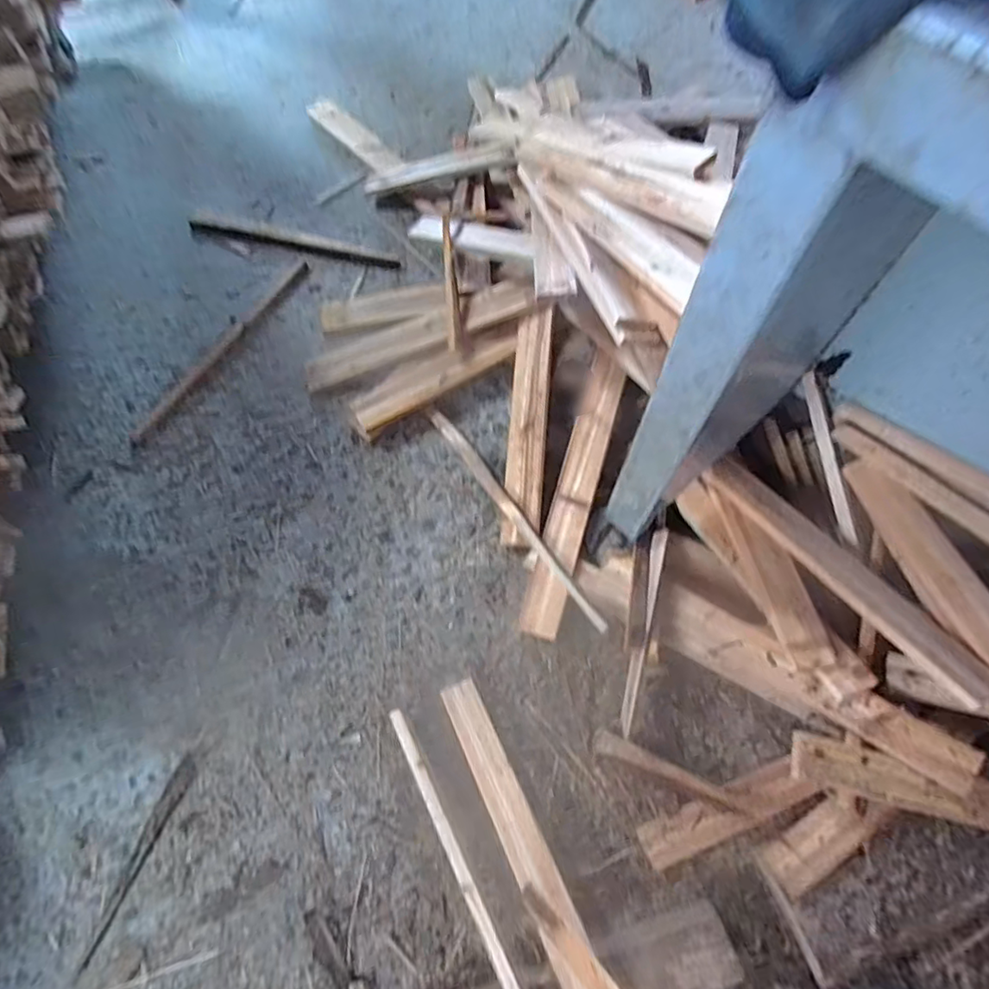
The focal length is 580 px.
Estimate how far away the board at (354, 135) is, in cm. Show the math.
Edges: (313, 102), (391, 168)
Actual size ≈ 22.8 cm
Apparent size = √((391 − 313)² + (168 − 102)²) = 102 px
Distance = focal length × actual size ÷ apparent size = 580 × 22.8 ÷ 102 = 129.6 cm
